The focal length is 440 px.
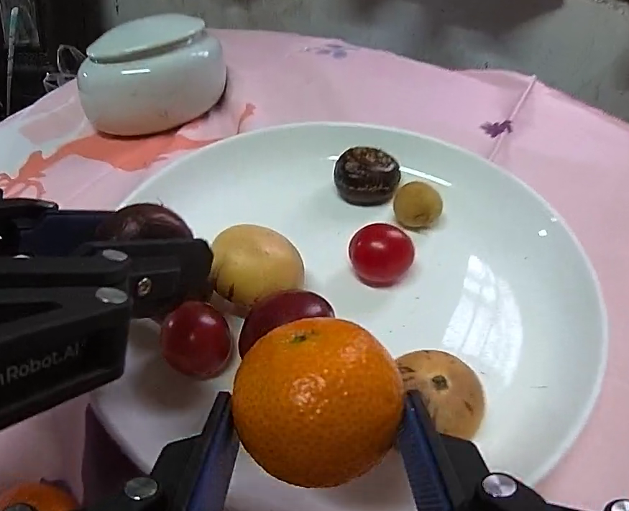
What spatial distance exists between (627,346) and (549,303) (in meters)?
0.06

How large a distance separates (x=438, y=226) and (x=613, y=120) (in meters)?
0.31

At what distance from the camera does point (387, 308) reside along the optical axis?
214mm

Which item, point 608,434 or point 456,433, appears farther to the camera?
point 608,434

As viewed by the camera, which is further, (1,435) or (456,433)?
(1,435)

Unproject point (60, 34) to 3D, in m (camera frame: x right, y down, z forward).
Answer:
(-0.772, -0.694, 1.071)

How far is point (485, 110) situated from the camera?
1.217ft

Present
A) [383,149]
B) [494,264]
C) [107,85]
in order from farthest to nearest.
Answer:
[107,85], [383,149], [494,264]

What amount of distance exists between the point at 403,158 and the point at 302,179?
0.223 feet

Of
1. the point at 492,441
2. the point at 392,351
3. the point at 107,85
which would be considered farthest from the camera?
the point at 107,85

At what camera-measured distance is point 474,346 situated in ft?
0.64

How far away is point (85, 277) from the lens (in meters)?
0.09

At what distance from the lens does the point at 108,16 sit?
120.7 centimetres

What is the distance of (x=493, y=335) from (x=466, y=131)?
0.20 metres

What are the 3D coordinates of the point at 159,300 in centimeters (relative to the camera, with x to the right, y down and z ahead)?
(-4.7, 1.3, 12.8)

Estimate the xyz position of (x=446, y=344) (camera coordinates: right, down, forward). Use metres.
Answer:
(0.062, 0.041, 0.197)

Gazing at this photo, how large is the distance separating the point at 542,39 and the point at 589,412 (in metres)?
0.83

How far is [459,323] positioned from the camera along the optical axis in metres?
0.21

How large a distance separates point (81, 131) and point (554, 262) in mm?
409

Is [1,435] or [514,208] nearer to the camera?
[1,435]

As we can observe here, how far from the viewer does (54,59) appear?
1105 mm

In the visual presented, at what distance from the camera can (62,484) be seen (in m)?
0.15

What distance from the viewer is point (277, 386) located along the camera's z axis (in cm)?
9.8
